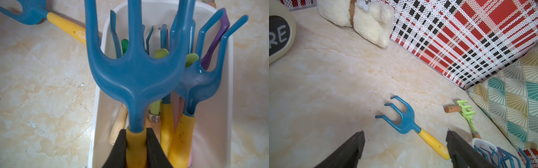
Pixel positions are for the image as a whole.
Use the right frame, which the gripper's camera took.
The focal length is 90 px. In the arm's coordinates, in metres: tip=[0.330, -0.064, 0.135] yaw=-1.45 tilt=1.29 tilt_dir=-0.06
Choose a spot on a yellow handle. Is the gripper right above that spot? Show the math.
Yellow handle: at (433, 143)
Going straight down, the gripper lands at: (368, 156)
Gap right in the picture ≈ 0.151 m
Gap up in the picture ≈ 0.034 m
Picture right, in the arm's axes = (cos(yaw), sin(yaw)) = (cos(-1.45), sin(-1.45)) = (0.121, -0.993)
Picture up, in the arm's axes = (-sin(yaw), cos(yaw)) = (0.993, 0.121)
Move = gap right * picture right + gap up * picture up = 0.151 * (0.121, -0.993) + 0.034 * (0.993, 0.121) = (0.052, -0.146) m
Target = tip + move = (0.330, -0.064) + (0.052, -0.146) = (0.382, -0.210) m
Distance to move = sqrt(0.052^2 + (-0.146)^2) = 0.155 m
Lined up (within 0.02 m)? 0.155 >= 0.02, so no
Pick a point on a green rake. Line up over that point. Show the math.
Green rake: at (465, 112)
Going straight down, the gripper lands at: (368, 156)
Gap right in the picture ≈ 0.370 m
Gap up in the picture ≈ 0.172 m
Picture right, in the arm's axes = (cos(yaw), sin(yaw)) = (cos(-1.45), sin(-1.45)) = (0.121, -0.993)
Picture up, in the arm's axes = (-sin(yaw), cos(yaw)) = (0.993, 0.121)
Move = gap right * picture right + gap up * picture up = 0.370 * (0.121, -0.993) + 0.172 * (0.993, 0.121) = (0.216, -0.347) m
Target = tip + move = (0.330, -0.064) + (0.216, -0.347) = (0.546, -0.411) m
Distance to move = sqrt(0.216^2 + (-0.347)^2) = 0.409 m
Lined up already (within 0.02 m)? 0.409 >= 0.02, so no
